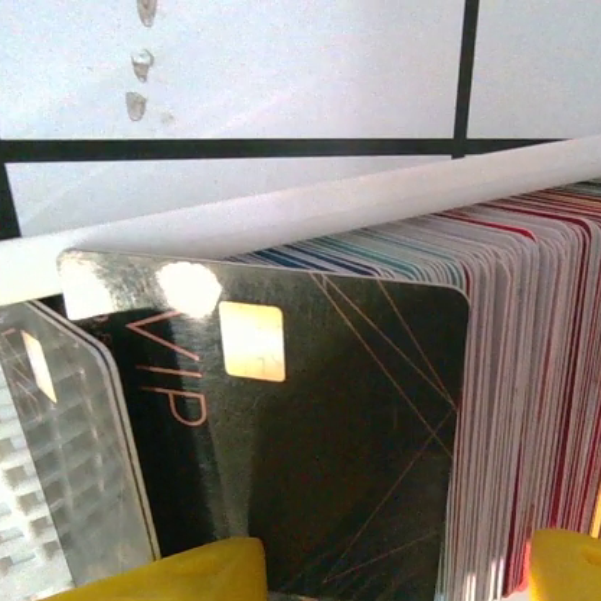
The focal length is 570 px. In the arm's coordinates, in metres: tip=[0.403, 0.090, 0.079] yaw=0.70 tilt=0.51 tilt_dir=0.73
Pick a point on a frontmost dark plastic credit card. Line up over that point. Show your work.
Frontmost dark plastic credit card: at (309, 433)
Spot straight below the gripper: (394, 562)
Gap right in the picture ~ -0.011 m
Gap up in the picture ~ 0.026 m
Picture right, in the arm's axes = (cos(yaw), sin(yaw)) = (cos(0.70), sin(0.70)) = (0.765, 0.644)
Picture up, in the arm's axes = (-sin(yaw), cos(yaw)) = (-0.644, 0.765)
Move = gap right * picture right + gap up * picture up = -0.011 * (0.765, 0.644) + 0.026 * (-0.644, 0.765) = (-0.025, 0.013) m
New position = tip + move = (0.403, 0.090) + (-0.025, 0.013) = (0.378, 0.103) m
Length of the move = sqrt((-0.025)**2 + 0.013**2) = 0.028 m
Lined up already (within 0.02 m)? 0.028 >= 0.02, so no
